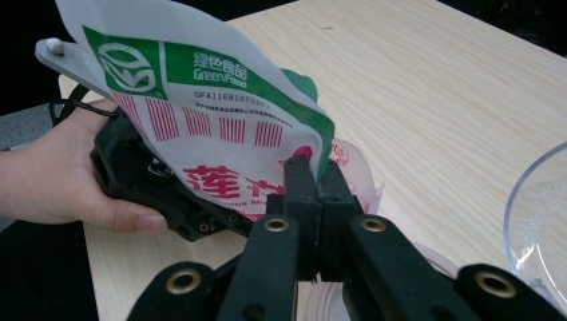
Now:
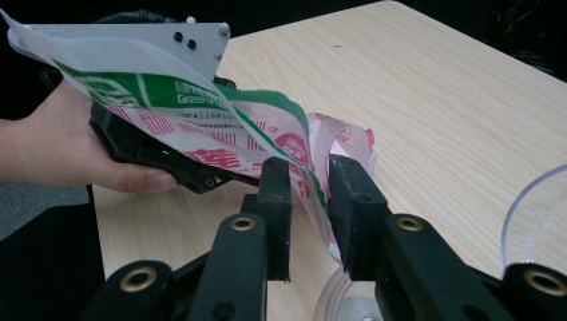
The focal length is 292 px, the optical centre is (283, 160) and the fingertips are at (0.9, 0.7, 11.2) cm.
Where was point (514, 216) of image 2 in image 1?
[517, 198]
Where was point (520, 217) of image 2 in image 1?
[524, 199]
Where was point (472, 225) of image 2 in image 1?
[471, 208]
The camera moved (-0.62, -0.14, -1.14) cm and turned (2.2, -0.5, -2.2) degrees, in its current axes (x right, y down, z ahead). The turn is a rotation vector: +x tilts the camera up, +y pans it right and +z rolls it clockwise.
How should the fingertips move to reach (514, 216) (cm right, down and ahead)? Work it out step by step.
Match in image 1: (517, 198)
Lens distortion: small
Without the rotation = (517, 198) rotated by (-2.2, 0.5, 2.2) degrees = (521, 219)
Shift in x = 521 - 514 = 7 px, too small to triangulate
Estimated depth ≈ 12.1 cm
Right of the camera = (x - centre x) * depth / focal length = (514 - 283) * 12.1 / 292 = 9.6 cm
Down from the camera = (y - centre y) * depth / focal length = (216 - 160) * 12.1 / 292 = 2.3 cm
Offset = (right, down, depth) - fingertips = (9.6, 2.3, 12.1) - (0.9, 0.7, 11.2) = (8.7, 1.6, 0.9) cm
Between the fingers? no
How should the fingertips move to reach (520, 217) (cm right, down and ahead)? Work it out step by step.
Match in image 1: (524, 199)
Lens distortion: small
Without the rotation = (524, 199) rotated by (-2.2, 0.5, 2.2) degrees = (528, 220)
Shift in x = 528 - 520 = 8 px, too small to triangulate
Estimated depth ≈ 11.9 cm
Right of the camera ≈ 9.8 cm
Down from the camera ≈ 2.4 cm
Offset = (right, down, depth) - fingertips = (9.8, 2.4, 11.9) - (0.9, 0.7, 11.2) = (8.9, 1.7, 0.7) cm
Between the fingers? no
